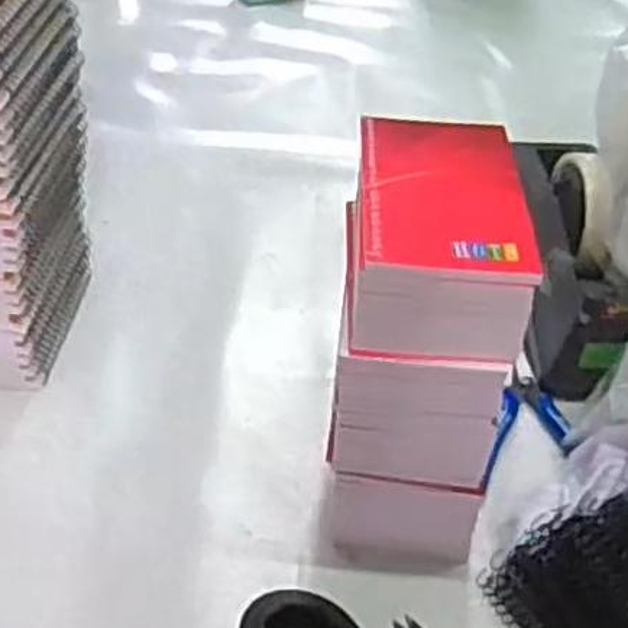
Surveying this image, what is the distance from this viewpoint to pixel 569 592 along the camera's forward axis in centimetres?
52.5

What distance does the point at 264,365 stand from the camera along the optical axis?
2.209ft

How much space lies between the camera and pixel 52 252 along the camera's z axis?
2.082 feet

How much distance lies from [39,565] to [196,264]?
281mm

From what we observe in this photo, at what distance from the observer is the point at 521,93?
0.992 metres

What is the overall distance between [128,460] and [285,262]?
21.9 centimetres

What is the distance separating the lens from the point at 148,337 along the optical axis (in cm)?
68.0

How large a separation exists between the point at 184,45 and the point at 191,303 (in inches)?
16.26

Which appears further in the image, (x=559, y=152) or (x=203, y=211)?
(x=203, y=211)

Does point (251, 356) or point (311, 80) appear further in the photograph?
point (311, 80)

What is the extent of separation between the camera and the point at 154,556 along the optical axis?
0.559 metres

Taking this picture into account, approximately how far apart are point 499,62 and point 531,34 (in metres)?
0.072

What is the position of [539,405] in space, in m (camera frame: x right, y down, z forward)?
(0.154, 0.063, 0.653)

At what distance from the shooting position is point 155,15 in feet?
3.444

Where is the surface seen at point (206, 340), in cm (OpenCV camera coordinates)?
(-7.8, 1.9, 68.6)

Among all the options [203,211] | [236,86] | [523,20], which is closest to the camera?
[203,211]

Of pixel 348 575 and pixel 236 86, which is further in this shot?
pixel 236 86

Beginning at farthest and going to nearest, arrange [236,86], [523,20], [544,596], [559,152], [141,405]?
1. [523,20]
2. [236,86]
3. [559,152]
4. [141,405]
5. [544,596]

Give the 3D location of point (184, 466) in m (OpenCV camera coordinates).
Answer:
(-0.083, 0.097, 0.608)

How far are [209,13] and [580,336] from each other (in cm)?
61.7

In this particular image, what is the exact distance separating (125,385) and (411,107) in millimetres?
487

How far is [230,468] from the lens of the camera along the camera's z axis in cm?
61.0

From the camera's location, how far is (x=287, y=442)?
626 millimetres
